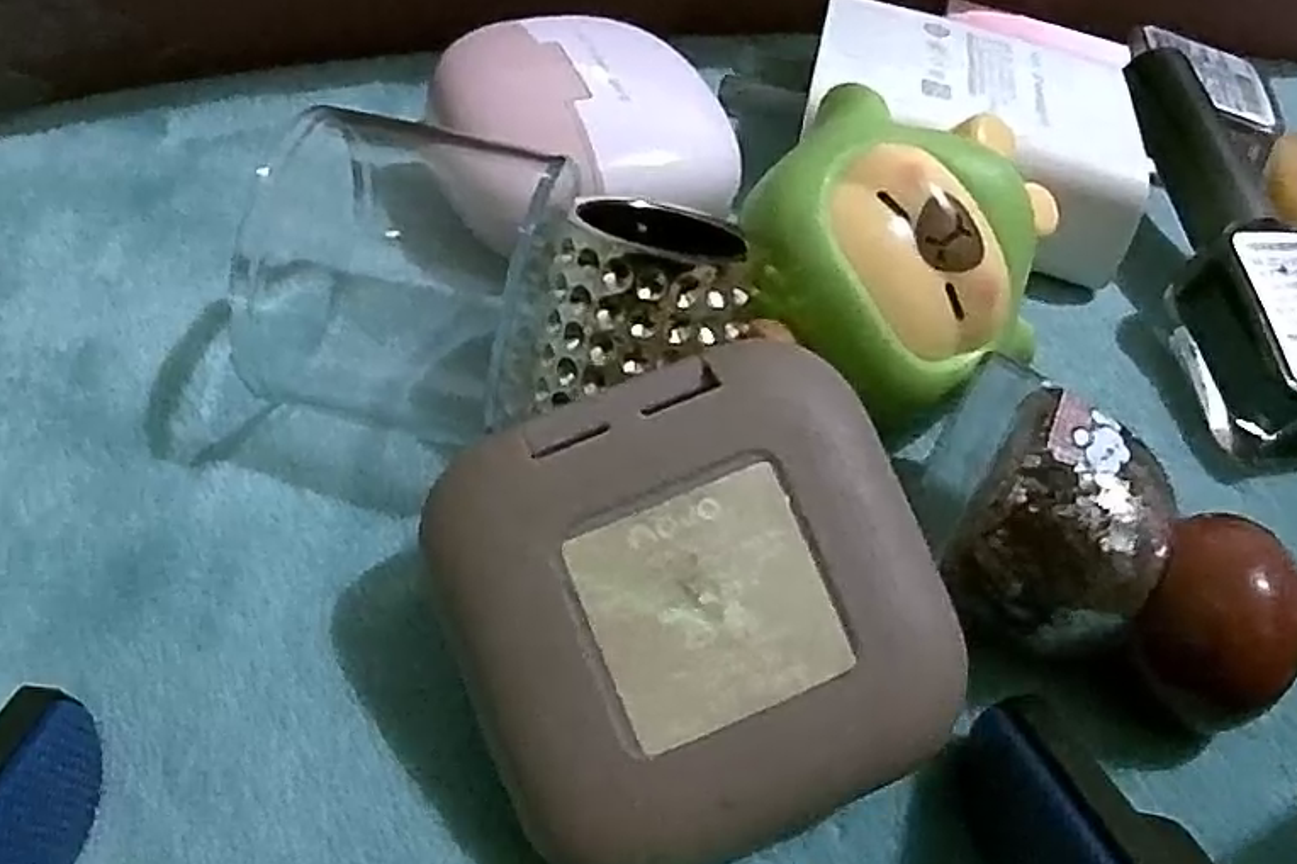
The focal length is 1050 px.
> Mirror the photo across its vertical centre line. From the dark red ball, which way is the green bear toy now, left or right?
Right
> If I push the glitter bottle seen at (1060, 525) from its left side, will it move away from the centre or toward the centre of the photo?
Away from the centre
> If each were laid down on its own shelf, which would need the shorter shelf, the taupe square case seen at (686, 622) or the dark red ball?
The dark red ball
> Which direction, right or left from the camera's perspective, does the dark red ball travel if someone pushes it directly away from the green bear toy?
Right
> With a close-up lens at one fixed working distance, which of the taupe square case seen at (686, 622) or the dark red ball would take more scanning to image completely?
The taupe square case
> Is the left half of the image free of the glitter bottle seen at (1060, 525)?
Yes
